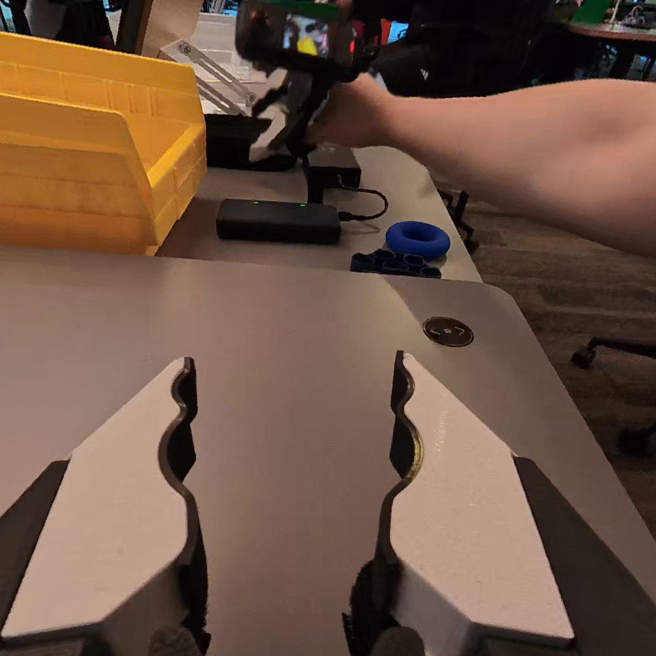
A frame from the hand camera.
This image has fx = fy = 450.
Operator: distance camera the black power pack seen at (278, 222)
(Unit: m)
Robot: 0.479 m
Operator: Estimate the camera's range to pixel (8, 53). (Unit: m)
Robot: 0.490 m
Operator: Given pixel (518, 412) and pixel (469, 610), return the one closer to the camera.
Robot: pixel (469, 610)
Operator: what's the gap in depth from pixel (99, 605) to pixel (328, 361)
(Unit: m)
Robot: 0.225 m
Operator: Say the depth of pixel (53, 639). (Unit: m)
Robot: 0.053 m
